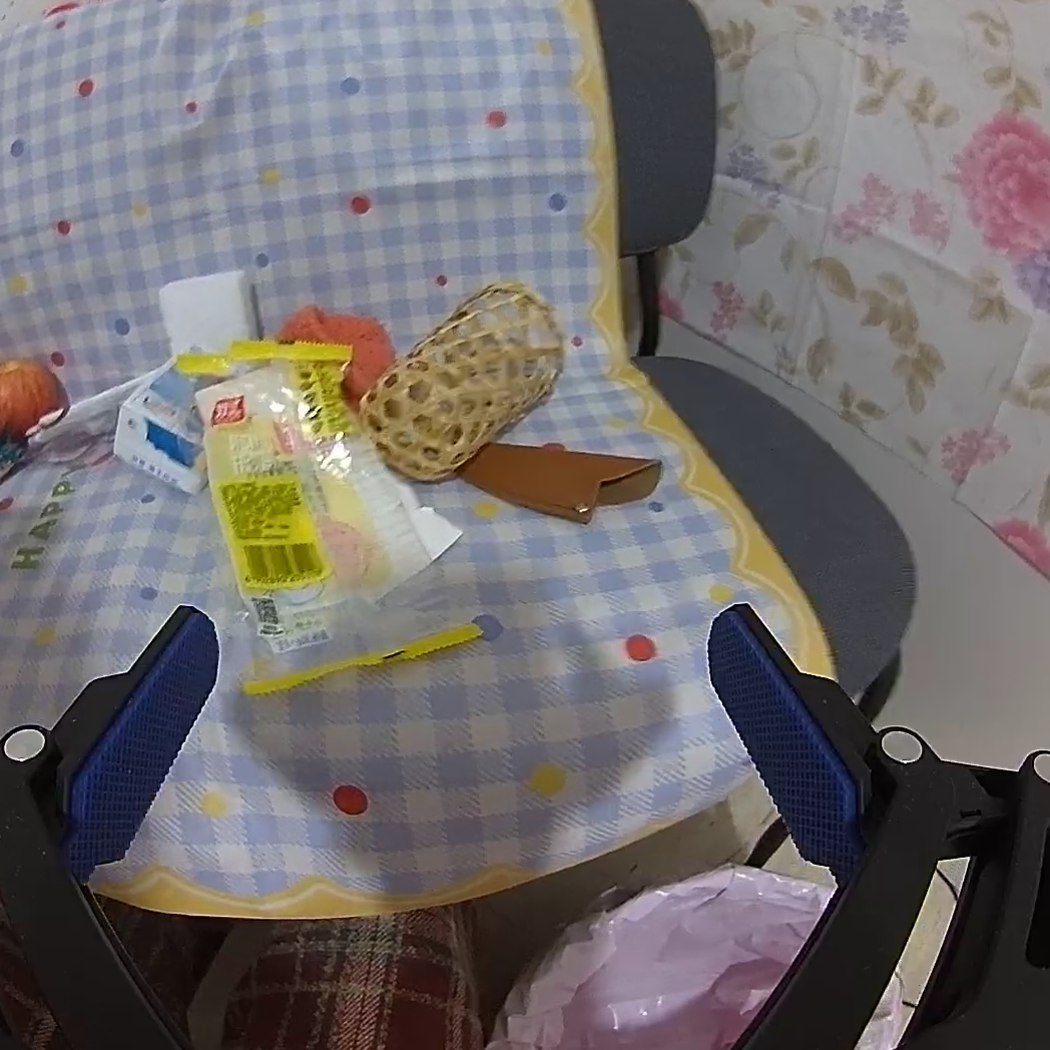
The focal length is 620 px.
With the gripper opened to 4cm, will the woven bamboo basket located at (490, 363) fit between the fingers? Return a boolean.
false
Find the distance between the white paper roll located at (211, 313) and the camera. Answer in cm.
43.2cm
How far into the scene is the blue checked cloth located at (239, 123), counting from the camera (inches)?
16.0in
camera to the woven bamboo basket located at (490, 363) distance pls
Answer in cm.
35.5cm
